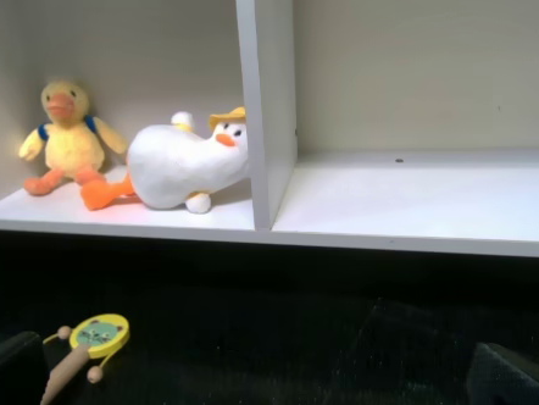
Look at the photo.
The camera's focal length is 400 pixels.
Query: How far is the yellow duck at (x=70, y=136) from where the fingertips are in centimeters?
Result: The separation between the fingertips and the yellow duck at (x=70, y=136) measures 41.5 centimeters.
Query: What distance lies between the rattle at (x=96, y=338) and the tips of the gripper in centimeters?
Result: Distance from the fingertips to the rattle at (x=96, y=338): 27.5 centimeters.
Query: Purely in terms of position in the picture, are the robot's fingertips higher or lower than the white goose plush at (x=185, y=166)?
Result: In the picture, the robot's fingertips appear lower than the white goose plush at (x=185, y=166).
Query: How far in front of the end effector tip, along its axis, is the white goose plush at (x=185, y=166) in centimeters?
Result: Along where the gripper points, the separation between its tips and the white goose plush at (x=185, y=166) is 25.0 centimeters.
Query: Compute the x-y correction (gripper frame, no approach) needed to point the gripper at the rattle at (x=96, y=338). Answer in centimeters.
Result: To line the gripper up with the rattle at (x=96, y=338) in its own frame, it should move 12.2 centimeters to the left and 17.4 centimeters down.
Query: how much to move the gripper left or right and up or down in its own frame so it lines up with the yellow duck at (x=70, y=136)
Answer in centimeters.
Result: Aligning the claw with the yellow duck at (x=70, y=136) in gripper coordinates takes 19.4 centimeters to the left and 5.5 centimeters down.
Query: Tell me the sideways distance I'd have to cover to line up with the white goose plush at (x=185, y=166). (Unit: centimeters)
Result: The lateral move that lines the hand up with the white goose plush at (x=185, y=166) is 4.8 centimeters to the left.
